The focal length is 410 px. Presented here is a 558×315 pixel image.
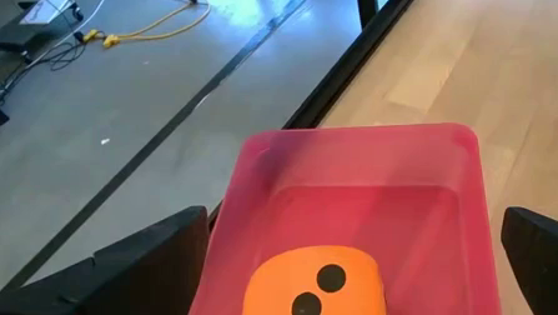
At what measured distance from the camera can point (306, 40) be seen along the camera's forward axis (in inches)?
77.65

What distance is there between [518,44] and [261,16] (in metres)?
1.93

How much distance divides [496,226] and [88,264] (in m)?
0.32

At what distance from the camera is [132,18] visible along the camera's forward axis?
261.3 cm

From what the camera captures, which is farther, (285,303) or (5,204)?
(5,204)

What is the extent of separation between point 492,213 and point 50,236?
1.60m

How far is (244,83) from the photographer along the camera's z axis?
1871mm

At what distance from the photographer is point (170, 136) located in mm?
1755

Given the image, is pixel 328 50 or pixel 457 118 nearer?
pixel 457 118

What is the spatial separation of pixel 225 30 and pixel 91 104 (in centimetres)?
79.1

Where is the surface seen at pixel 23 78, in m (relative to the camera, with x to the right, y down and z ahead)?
(-1.492, -0.465, 2.480)

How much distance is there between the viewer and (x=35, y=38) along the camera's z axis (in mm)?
2639

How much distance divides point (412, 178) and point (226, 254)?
0.578ft

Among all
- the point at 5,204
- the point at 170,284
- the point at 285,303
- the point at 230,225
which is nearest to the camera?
the point at 170,284

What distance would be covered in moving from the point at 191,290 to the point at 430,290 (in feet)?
0.82

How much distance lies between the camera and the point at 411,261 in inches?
12.47

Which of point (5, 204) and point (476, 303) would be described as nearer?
point (476, 303)

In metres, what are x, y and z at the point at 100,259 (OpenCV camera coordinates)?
(-0.033, 0.019, 0.078)

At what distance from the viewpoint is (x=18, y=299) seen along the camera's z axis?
6.4 cm

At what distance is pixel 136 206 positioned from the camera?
1530mm

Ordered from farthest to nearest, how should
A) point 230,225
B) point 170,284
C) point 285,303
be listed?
point 230,225 > point 285,303 > point 170,284

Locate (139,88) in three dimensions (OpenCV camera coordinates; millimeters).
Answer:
(-697, -349, 2092)

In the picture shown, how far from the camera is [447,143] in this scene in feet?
1.05
